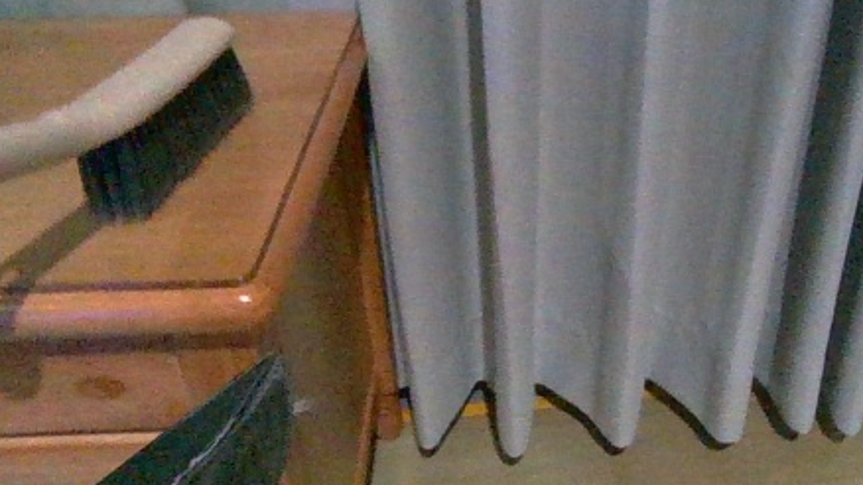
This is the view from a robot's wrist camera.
**Would the NumPy slice img[:, img.shape[1] // 2:] include the white-and-grey brush handle at x=140, y=95?**
No

**If the photo were flipped vertically, which side would the white-and-grey brush handle at x=140, y=95 be on, right or left?**
Left

**Camera's-eye view: which sideways move, right or left, would carry the gripper clear of the wooden nightstand at x=71, y=336?**
Right

